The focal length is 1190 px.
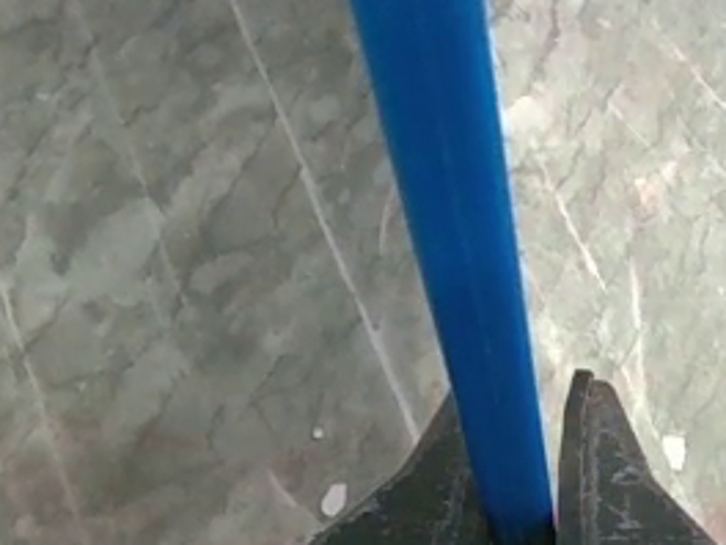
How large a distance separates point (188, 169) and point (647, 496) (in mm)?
201

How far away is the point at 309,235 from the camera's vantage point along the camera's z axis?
0.295 m

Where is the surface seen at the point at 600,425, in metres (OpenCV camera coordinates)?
(0.024, 0.015, 0.118)

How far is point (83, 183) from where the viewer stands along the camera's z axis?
27.3 centimetres

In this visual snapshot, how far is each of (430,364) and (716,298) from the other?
0.109 m

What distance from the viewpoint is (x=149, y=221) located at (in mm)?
277

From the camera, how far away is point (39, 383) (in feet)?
0.834

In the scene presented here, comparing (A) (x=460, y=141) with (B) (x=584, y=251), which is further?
(B) (x=584, y=251)

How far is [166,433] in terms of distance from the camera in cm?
26.2

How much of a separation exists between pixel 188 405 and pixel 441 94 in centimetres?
21.6

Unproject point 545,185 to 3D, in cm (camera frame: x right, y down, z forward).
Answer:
(5.3, -2.5, 33.7)

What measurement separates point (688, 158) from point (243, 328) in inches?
6.55

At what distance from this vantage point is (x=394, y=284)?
0.301 m

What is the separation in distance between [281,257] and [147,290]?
0.034 m

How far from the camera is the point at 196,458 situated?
26.3 cm

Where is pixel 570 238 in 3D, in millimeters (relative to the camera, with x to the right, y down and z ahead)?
(60, -10, 334)

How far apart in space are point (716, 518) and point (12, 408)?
0.617 feet

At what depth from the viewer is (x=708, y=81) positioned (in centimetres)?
38.9

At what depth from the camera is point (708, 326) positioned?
0.350m
